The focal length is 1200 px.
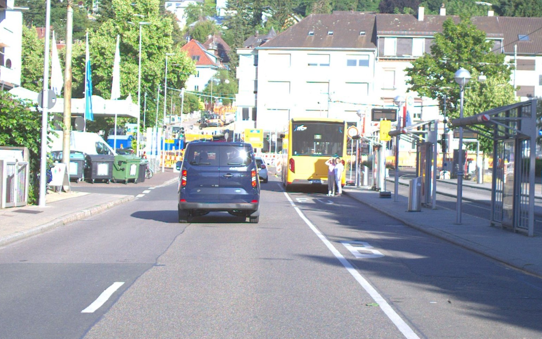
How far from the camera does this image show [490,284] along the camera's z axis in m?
15.7

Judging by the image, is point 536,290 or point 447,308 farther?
point 536,290

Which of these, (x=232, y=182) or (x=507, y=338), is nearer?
(x=507, y=338)

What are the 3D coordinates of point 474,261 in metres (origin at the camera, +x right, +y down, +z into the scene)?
(3.28, 1.46, 19.32)

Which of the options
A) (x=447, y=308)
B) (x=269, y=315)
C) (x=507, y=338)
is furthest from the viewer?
(x=447, y=308)

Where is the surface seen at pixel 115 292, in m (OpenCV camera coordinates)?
(-1.79, 1.42, 13.87)

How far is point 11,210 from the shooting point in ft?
95.4

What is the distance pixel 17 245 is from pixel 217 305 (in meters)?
10.0

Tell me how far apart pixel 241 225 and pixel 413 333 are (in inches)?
677

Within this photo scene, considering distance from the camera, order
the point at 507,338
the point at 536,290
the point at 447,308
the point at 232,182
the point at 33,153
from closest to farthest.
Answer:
the point at 507,338
the point at 447,308
the point at 536,290
the point at 232,182
the point at 33,153

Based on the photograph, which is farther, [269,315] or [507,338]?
[269,315]

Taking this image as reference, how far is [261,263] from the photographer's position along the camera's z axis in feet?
58.3

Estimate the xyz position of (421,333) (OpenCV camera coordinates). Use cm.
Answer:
(137, 148, 1091)

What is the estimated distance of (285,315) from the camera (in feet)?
39.0

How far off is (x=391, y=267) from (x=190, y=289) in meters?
4.37

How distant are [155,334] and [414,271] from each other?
7.16 m

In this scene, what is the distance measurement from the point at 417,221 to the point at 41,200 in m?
10.9

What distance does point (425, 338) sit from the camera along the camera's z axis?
10.6 meters

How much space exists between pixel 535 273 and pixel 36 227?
11.8m

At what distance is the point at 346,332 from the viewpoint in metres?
10.9

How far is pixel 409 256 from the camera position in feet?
64.8

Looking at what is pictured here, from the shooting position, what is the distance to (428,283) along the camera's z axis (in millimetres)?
15414

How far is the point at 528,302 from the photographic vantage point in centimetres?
1379
